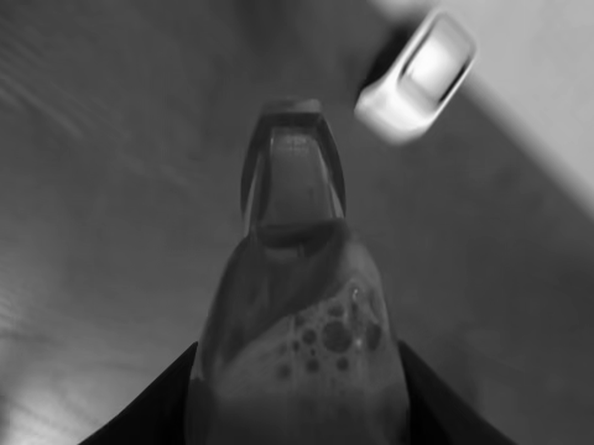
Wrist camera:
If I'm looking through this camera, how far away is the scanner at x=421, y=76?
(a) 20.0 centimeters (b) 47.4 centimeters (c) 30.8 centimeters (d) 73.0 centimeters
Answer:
(b)
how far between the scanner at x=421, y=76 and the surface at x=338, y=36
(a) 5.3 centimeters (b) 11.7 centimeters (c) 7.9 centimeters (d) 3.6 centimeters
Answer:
(b)
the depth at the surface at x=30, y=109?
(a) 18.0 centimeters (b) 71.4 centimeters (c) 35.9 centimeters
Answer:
(c)
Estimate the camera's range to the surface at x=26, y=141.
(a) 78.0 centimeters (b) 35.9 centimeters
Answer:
(b)
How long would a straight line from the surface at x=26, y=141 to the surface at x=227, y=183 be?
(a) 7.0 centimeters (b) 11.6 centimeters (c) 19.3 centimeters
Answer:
(c)
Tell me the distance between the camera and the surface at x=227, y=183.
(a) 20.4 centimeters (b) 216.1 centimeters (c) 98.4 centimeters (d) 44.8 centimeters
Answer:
(d)
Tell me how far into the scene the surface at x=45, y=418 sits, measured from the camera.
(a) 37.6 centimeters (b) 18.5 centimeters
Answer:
(a)
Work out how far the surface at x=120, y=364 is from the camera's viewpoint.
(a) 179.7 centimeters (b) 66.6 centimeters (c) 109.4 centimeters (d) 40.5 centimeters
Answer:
(d)
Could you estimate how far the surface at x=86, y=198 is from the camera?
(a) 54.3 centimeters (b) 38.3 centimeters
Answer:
(b)
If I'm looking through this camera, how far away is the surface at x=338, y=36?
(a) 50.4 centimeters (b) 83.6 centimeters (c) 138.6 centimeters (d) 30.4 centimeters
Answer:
(a)
